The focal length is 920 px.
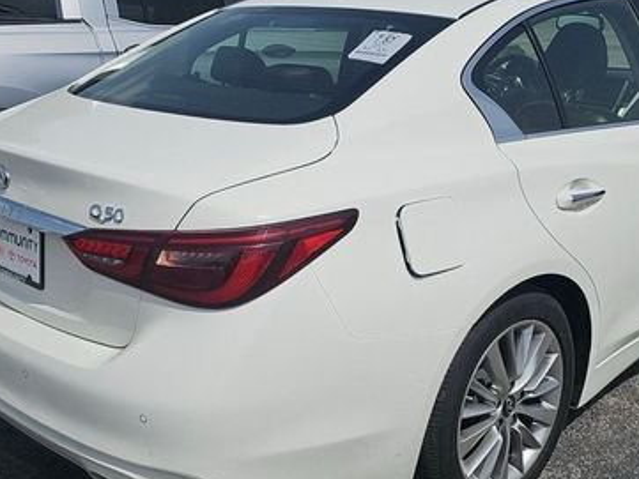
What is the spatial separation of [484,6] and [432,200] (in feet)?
2.67

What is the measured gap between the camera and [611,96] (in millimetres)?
3082

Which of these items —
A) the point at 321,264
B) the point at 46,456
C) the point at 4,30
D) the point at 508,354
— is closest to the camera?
the point at 321,264

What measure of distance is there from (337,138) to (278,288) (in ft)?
1.52

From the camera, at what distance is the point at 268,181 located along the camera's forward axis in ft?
7.11

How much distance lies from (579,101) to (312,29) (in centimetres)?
90

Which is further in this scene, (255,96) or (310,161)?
(255,96)

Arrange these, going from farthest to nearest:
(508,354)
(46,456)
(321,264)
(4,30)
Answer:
(4,30) → (46,456) → (508,354) → (321,264)

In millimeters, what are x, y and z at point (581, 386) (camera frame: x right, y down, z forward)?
(859, 482, 2964)

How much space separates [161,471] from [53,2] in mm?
3466

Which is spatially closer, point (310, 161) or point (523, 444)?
point (310, 161)

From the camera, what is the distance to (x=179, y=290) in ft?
6.86

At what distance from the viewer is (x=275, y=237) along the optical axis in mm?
2080

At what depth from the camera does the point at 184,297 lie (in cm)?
208

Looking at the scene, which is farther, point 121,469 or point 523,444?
point 523,444

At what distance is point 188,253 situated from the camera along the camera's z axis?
208 cm

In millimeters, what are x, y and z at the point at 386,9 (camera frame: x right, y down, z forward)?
(214, -728, 2922)

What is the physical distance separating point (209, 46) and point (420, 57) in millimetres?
913

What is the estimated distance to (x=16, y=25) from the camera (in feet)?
15.1

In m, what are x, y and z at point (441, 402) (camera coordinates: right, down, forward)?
(0.32, 0.43, 2.40)

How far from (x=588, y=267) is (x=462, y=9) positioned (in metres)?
0.87

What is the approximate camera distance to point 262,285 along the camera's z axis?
207cm

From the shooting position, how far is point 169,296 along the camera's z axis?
6.90ft
